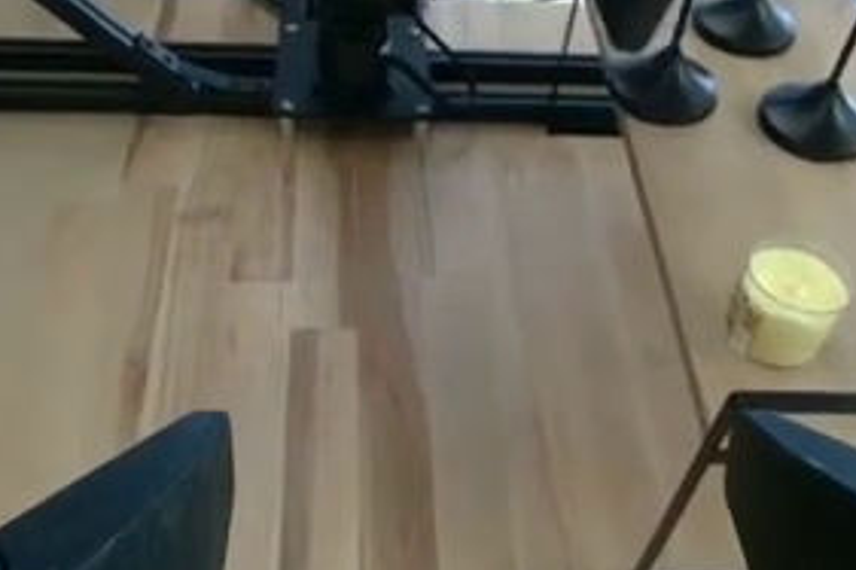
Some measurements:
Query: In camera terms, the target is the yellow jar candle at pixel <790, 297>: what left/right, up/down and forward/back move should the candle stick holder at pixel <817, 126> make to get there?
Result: 6.4 cm left / 9.9 cm down / 12.2 cm back
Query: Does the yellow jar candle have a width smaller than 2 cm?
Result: no
